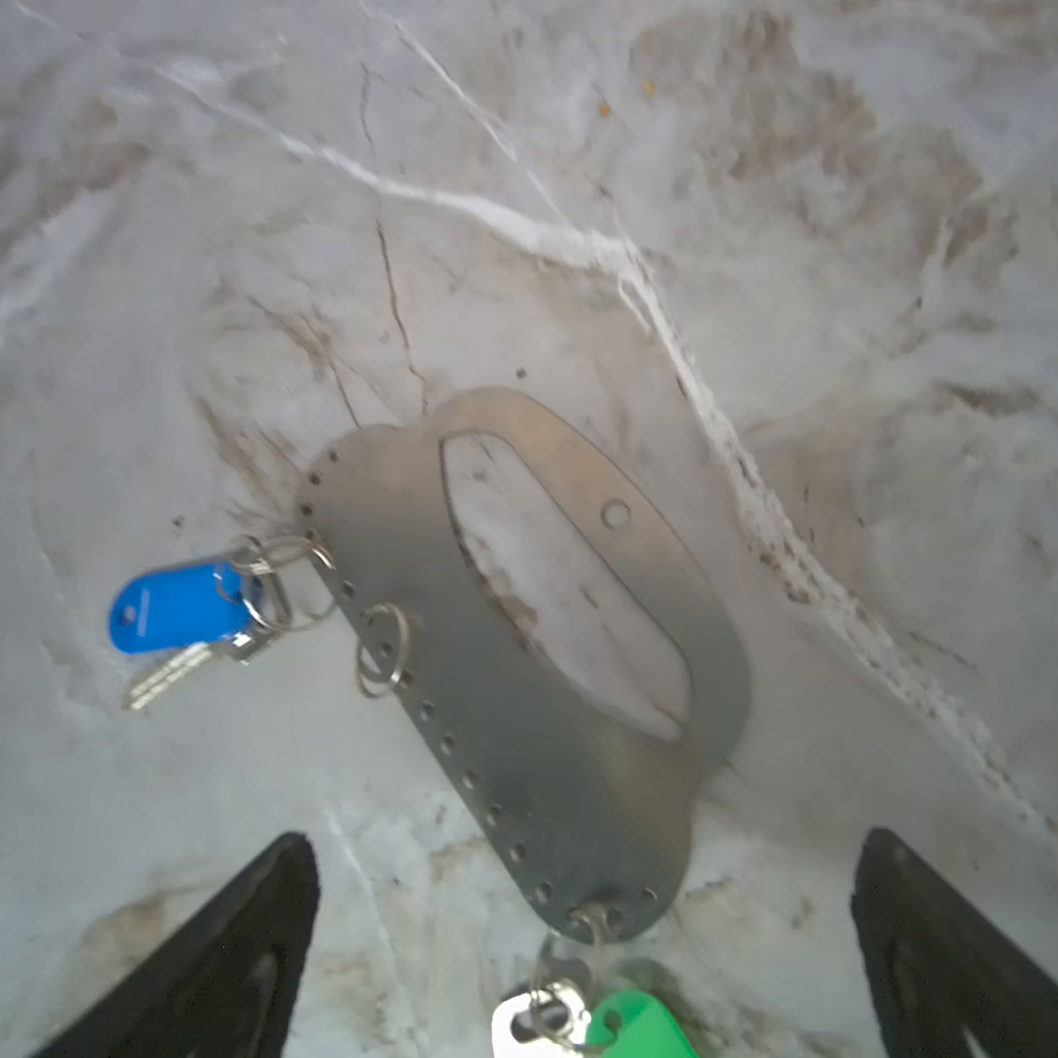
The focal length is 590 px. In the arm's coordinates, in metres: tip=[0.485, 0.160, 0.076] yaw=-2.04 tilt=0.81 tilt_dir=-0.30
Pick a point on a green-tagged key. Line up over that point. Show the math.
Green-tagged key: pixel (637, 1021)
Spot straight below the gripper: (616, 817)
Gap right in the picture ≈ 0.004 m
Gap up in the picture ≈ -0.038 m
Picture right, in the arm's axes = (cos(yaw), sin(yaw)) = (cos(-2.04), sin(-2.04)) = (-0.452, -0.892)
Picture up, in the arm's axes = (-sin(yaw), cos(yaw)) = (0.892, -0.452)
Move = gap right × picture right + gap up × picture up = 0.004 × (-0.452, -0.892) + (-0.038) × (0.892, -0.452) = (-0.036, 0.014) m
Target = tip + move = (0.485, 0.160) + (-0.036, 0.014) = (0.449, 0.174) m
Length of the move = √((-0.036)² + 0.014²) = 0.039 m
Lined up already (within 0.02 m)? 0.039 ≥ 0.02, so no
